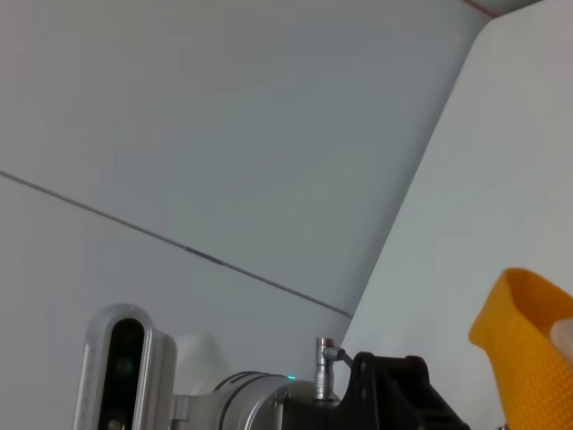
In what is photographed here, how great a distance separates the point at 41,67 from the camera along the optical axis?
28.27 inches

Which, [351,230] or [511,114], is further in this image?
[351,230]

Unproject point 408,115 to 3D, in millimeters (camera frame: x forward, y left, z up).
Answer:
(826, -152, 124)

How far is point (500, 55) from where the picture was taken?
741mm

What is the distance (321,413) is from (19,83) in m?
0.572

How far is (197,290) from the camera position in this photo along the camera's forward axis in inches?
30.74

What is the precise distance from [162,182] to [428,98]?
34.3 centimetres

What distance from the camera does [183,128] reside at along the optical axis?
2.495ft

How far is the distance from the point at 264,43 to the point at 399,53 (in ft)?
0.553

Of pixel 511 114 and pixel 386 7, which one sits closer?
pixel 511 114

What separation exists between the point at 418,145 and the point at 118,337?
578 millimetres

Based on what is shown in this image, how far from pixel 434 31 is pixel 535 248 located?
0.384m

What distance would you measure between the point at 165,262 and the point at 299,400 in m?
0.485

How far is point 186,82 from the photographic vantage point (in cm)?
75.6

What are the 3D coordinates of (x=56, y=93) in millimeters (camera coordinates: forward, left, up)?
(724, 245, 130)

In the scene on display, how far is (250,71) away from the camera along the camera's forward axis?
773mm

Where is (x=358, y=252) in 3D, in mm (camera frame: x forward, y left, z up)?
(829, -90, -47)

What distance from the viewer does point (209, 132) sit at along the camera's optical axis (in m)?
0.768

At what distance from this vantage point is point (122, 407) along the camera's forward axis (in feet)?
1.088

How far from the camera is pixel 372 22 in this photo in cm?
80.2
